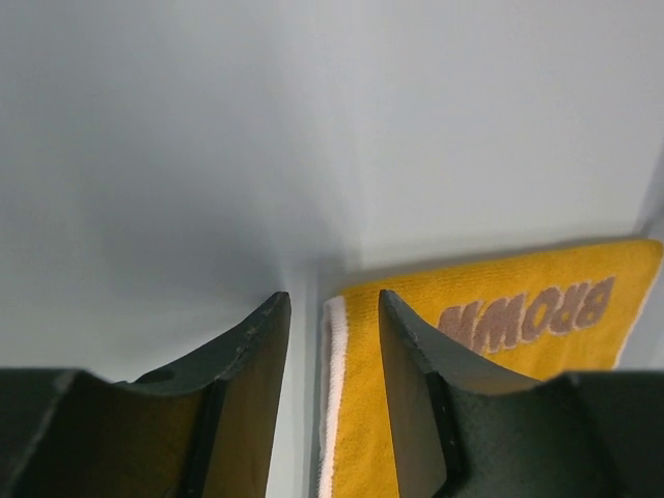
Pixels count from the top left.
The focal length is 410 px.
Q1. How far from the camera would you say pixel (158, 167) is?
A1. 11.6 cm

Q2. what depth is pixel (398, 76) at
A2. 14.4 cm

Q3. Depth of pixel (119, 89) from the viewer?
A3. 10.5 cm

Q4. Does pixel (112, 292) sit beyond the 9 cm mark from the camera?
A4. Yep

